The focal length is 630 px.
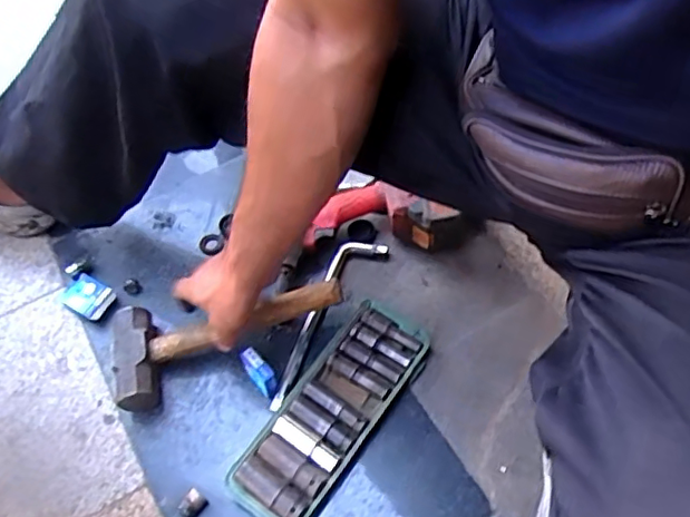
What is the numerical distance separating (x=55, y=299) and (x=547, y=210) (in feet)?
2.14

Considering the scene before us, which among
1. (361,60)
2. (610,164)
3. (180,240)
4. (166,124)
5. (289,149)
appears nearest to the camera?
(610,164)

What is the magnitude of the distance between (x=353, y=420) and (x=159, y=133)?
0.36m

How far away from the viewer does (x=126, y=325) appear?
0.74 m

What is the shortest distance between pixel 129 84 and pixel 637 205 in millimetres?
431

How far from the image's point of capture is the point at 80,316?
0.79m

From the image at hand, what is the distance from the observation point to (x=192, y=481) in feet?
2.18

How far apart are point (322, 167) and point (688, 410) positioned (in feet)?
1.12

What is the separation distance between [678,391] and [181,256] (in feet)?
2.31

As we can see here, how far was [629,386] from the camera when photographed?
0.854ft

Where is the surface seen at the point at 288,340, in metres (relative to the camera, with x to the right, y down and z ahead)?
(-0.069, 0.100, 0.762)

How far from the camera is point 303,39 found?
44.9cm

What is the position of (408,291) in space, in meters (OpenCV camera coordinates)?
(0.081, 0.042, 0.798)

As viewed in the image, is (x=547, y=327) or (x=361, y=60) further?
(x=547, y=327)

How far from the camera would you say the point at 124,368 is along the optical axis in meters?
0.70

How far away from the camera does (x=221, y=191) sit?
92.1cm

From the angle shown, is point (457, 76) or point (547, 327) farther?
point (547, 327)

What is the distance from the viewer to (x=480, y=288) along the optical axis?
78.8cm

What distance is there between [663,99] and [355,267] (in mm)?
546

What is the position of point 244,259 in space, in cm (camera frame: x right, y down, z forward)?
(-9.3, 0.1, 58.2)

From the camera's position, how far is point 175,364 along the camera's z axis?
2.423 ft

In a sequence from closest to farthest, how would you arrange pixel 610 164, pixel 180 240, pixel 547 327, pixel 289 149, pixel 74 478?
pixel 610 164 < pixel 289 149 < pixel 74 478 < pixel 547 327 < pixel 180 240

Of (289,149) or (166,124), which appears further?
(166,124)
